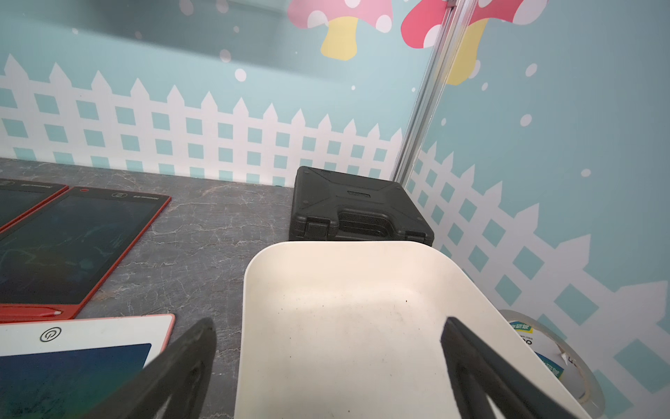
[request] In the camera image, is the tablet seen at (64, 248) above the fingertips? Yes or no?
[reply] yes
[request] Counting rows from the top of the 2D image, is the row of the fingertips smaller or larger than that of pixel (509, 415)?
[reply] smaller
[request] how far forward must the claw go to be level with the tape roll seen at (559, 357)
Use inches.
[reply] about 3.9 inches
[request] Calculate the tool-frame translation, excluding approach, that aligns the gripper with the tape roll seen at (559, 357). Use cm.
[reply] right 25.1 centimetres, then down 16.7 centimetres
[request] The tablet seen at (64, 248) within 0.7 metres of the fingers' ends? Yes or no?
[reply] yes
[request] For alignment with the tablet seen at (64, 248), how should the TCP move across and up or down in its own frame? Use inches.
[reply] left 12.9 inches, then down 3.4 inches
